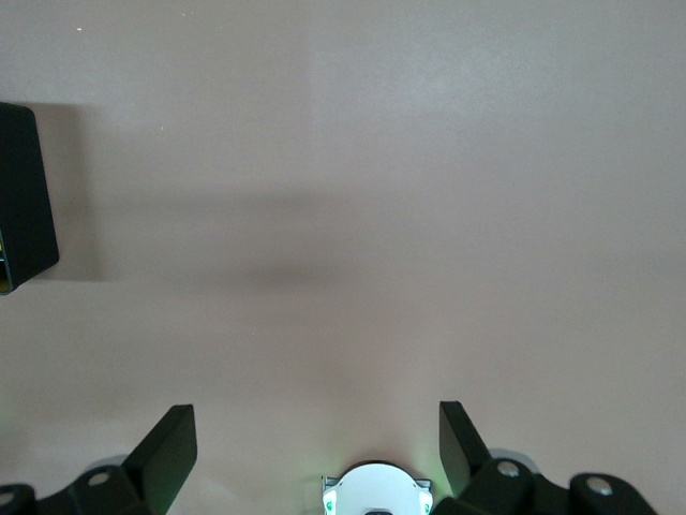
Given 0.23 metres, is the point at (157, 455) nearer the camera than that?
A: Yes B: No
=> A
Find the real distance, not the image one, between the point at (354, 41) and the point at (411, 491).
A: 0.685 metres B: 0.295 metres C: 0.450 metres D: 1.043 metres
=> A
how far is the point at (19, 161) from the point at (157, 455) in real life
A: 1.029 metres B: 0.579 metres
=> B
